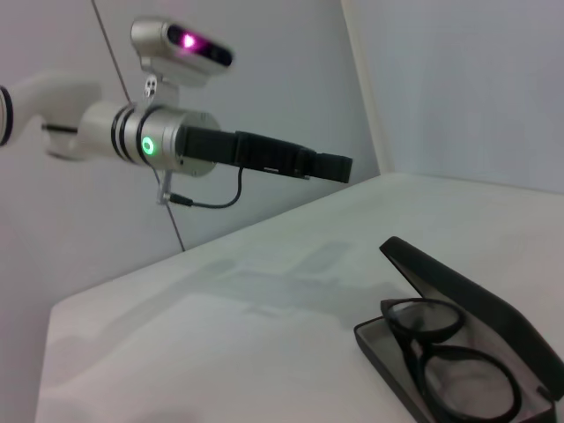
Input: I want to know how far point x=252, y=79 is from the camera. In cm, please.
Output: 81.4 centimeters.
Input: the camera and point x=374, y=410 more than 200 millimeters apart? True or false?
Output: True.
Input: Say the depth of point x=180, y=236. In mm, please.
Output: 823 millimeters.
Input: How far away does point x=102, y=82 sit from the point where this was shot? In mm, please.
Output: 714 millimeters.
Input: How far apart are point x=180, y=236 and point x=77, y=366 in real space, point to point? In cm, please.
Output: 29.9 centimeters.
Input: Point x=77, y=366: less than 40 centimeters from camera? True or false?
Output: False.
